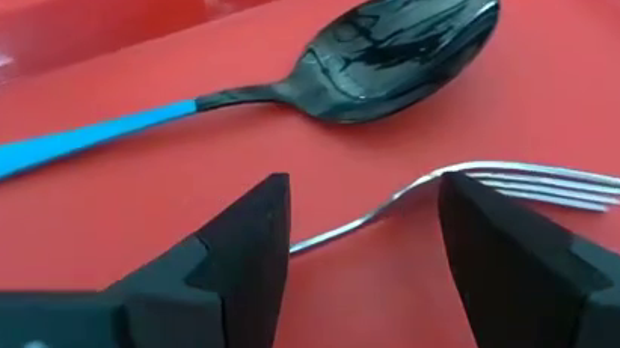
### Put a dot at the midpoint of the spoon at <397, 53> and the fork at <528, 180>: is the fork at <528, 180> to the dot's right or left?
1. right 2. left
1

### Which way would a fan aimed from the fork at <528, 180> at the spoon at <397, 53> push the air, right or left as seen by the camera?
1. right 2. left
2

